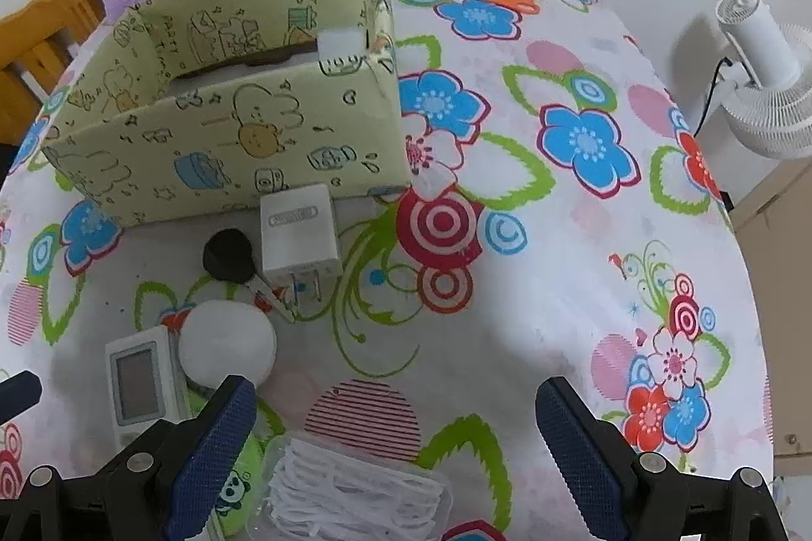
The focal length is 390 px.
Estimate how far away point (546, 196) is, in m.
0.226
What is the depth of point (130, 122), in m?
0.139
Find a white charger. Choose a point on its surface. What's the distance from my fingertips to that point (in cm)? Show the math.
Where the fingertips would meet: pixel (398, 383), depth ≈ 12.9 cm
White charger: pixel (297, 218), depth ≈ 19.7 cm
Forward = object depth − fingertip depth = 19.7 − 12.9 = 6.8 cm
Right of the fingertips ≈ -5.2 cm
Down from the fingertips ≈ -6.6 cm
Distance = √(forward² + right² + down²) = √(6.8² + (-5.2)² + (-6.6)²) = 10.8 cm
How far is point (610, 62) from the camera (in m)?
0.282
